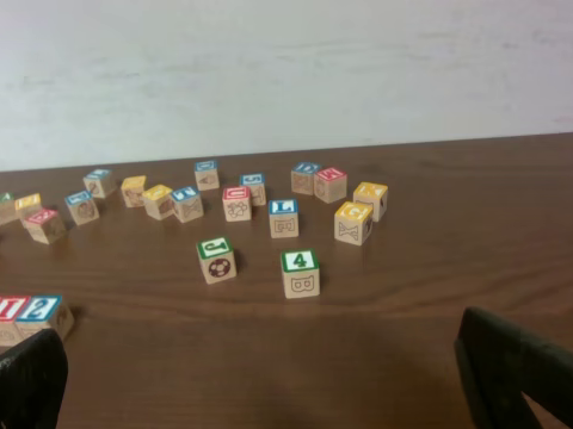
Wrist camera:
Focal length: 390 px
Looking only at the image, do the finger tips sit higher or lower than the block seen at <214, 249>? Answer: lower
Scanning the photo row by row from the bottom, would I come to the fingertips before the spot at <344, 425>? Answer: no
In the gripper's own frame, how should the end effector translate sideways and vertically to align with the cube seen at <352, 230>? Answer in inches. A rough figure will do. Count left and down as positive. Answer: [-4, 4]
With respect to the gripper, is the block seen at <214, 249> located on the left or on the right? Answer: left
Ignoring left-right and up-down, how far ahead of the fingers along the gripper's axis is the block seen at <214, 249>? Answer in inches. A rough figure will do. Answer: 10
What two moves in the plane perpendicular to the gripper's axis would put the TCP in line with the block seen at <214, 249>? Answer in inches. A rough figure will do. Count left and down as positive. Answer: [1, 4]
